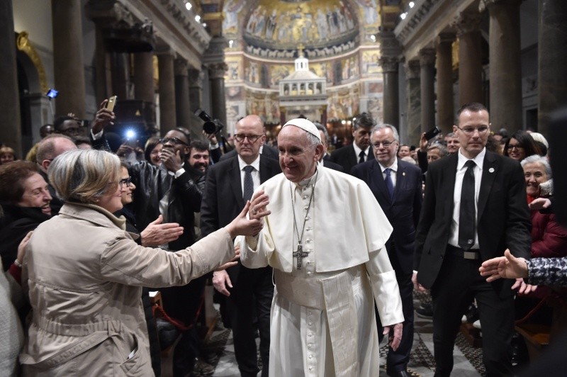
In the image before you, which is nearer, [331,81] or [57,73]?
[57,73]

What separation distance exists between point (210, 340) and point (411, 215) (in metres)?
2.65

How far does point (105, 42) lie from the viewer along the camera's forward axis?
1206 centimetres

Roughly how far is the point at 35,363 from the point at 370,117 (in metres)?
4.33

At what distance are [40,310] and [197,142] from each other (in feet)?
11.5

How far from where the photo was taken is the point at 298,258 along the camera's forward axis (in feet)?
9.70

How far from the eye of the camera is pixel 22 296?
98.9 inches

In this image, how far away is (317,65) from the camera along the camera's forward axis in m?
40.6

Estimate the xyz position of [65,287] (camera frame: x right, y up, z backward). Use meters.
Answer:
(-0.99, -0.45, -2.26)

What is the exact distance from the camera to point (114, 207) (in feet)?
8.18

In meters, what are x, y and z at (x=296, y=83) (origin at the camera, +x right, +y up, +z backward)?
(0.98, 7.87, -37.22)

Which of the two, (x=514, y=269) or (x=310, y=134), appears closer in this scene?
(x=514, y=269)

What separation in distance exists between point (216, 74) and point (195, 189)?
22.5 meters

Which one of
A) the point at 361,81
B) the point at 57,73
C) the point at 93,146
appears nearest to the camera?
the point at 93,146

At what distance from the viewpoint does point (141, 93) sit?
15250mm

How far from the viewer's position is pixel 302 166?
9.35 ft

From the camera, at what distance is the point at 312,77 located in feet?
121

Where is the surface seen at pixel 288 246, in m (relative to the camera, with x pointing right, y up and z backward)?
(0.03, -0.35, -2.96)

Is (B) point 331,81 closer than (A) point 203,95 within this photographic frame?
No

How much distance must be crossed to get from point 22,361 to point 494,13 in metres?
11.3

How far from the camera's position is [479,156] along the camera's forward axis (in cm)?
364

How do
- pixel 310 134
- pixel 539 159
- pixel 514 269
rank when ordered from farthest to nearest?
pixel 539 159, pixel 310 134, pixel 514 269

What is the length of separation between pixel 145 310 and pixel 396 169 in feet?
8.81
